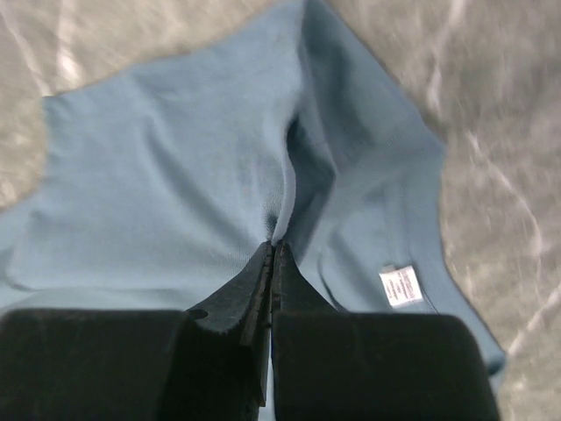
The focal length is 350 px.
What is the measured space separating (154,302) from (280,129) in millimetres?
170

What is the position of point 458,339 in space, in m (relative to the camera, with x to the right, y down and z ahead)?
(0.016, 0.012, 0.032)

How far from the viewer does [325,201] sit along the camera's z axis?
0.672 feet

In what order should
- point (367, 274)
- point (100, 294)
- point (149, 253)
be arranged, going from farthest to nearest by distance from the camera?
point (100, 294)
point (149, 253)
point (367, 274)

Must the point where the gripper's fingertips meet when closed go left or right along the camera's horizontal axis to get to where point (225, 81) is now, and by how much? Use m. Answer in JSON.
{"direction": "left", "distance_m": 0.030}

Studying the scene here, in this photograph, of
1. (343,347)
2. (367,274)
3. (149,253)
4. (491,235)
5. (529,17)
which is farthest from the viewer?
(149,253)

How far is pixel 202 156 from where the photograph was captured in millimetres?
215

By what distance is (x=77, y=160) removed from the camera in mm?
242

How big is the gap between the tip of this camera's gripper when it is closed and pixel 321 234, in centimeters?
7.0

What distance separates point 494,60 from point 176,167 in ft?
0.605

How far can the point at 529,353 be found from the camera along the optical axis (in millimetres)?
223

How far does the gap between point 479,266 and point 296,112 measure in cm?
14.1

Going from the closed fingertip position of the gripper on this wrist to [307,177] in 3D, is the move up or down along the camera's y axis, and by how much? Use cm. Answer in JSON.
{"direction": "up", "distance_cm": 3.6}

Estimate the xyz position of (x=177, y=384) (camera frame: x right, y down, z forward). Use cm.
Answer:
(-1.1, 1.7, 3.3)

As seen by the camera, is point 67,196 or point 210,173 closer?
point 210,173

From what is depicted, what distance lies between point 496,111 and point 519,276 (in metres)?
0.100

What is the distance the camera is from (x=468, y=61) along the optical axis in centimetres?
16.3

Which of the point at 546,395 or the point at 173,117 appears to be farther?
the point at 546,395

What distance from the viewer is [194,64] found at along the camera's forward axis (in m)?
0.194

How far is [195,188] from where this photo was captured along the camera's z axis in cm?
22.4

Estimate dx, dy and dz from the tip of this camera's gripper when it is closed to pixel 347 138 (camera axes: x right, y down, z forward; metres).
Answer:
(0.038, -0.057, 0.041)

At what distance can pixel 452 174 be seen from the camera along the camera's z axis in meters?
0.186

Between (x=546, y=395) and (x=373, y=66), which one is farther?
(x=546, y=395)

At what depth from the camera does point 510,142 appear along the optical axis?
0.567 feet

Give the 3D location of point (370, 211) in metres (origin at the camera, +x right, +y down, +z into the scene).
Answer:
(0.049, 0.002, 0.205)

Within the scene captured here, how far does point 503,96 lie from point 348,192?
0.090 m

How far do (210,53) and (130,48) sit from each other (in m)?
0.051
